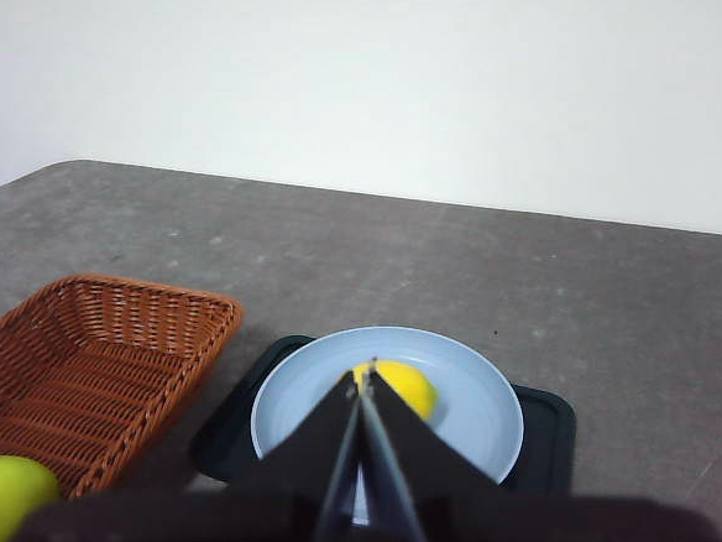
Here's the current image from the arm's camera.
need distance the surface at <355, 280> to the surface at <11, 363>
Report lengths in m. ~0.333 m
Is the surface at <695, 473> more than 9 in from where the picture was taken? yes
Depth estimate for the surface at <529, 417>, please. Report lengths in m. Approximately 0.436 m.
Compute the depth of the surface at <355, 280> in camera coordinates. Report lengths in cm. About 62.5 cm.
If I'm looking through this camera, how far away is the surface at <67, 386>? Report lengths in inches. 18.4 in.
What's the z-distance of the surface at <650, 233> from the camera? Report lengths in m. Estimated at 0.701 m.
